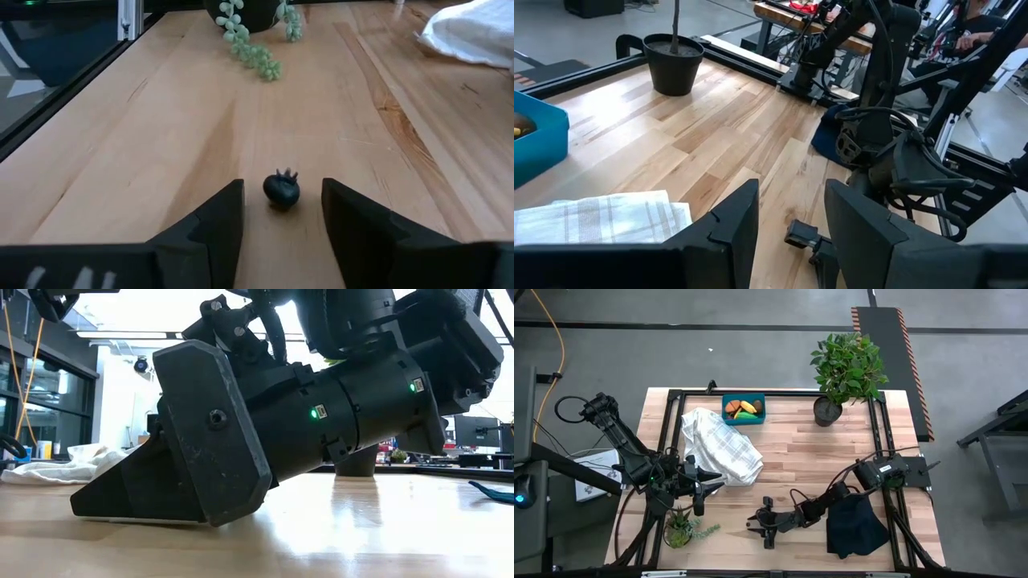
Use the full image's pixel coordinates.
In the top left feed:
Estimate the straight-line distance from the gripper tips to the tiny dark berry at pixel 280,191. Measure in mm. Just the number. 6
